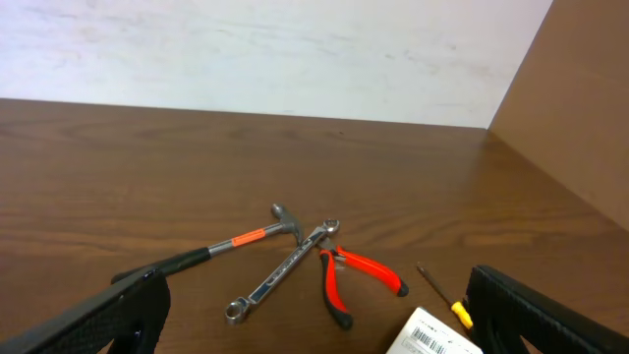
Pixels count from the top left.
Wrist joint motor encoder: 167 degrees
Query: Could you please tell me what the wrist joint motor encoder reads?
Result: 167 degrees
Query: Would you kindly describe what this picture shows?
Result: A hammer, a wrench, red-handled pliers, a small screwdriver and part of a white item with a barcode lie on a brown wood-grain surface, with black gripper fingers at the bottom edges.
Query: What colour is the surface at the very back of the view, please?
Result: White
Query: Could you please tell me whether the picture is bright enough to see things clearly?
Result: Yes, it's well lit.
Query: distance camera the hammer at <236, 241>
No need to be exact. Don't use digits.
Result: three hundred twenty millimetres
